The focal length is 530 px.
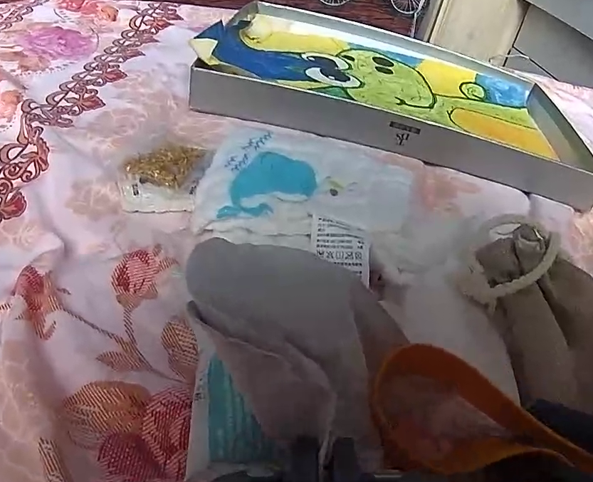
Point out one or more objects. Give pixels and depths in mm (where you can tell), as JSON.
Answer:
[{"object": "tied burlap pouch", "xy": [538, 275], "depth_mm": 250}, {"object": "bright cartoon towel", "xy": [389, 74], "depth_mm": 575}, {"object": "whale-print cloth", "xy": [289, 182], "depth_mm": 308}, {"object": "shallow metal tray", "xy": [389, 118], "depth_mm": 406}, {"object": "grey cloth", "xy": [278, 323]}]

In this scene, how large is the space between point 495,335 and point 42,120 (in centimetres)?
33.4

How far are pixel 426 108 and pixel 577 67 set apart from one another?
727mm

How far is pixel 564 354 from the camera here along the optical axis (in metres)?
0.224

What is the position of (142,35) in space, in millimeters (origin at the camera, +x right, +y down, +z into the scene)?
(-165, -225, 530)

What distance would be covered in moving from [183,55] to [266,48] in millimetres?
104

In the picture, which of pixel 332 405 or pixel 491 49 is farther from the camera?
pixel 491 49

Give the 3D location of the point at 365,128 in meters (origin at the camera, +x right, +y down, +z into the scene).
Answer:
(0.053, -0.090, 0.413)

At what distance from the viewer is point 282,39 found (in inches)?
23.38

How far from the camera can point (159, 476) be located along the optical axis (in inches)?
6.91

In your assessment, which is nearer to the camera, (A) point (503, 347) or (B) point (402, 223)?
(A) point (503, 347)

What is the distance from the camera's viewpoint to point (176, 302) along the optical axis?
24.7cm

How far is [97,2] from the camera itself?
58.1cm

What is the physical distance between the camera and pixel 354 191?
0.312 m

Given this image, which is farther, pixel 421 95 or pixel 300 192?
pixel 421 95

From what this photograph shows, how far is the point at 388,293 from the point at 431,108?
0.316 m

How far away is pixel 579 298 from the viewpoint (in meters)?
0.243

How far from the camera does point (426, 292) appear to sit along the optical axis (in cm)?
25.3
